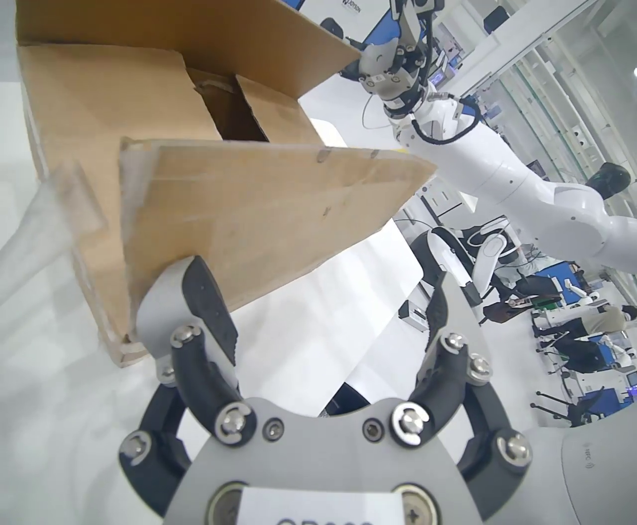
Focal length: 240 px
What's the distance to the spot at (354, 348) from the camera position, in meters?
About 0.450 m from the camera.
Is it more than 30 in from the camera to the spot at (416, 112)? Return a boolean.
False
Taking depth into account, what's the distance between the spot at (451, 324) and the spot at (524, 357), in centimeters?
That's roughly 433.3 cm.
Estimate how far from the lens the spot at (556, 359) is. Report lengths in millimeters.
Around 3993 mm.
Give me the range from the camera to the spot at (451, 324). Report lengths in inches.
Looks like 3.6 in.
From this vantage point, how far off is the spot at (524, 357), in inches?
Roughly 125.0 in.
